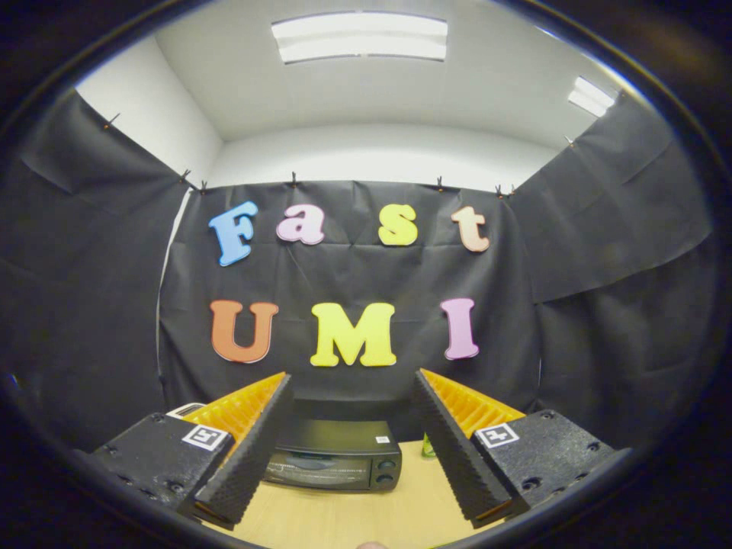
Operator: Between point (242, 191) and point (368, 367), which is nearer the lens?
Robot: point (368, 367)
Operator: Point (522, 291) from point (508, 293), distance?
Robot: approx. 9.0 cm
Operator: How far is point (508, 293) beyond point (399, 451) as seen from the camera?
Robot: approx. 69.7 cm
Operator: how far apart point (242, 191) and point (368, 367)
Robot: approx. 129.2 cm
Operator: Under 300 cm from the camera, point (522, 291)? Return a boolean.
Robot: true
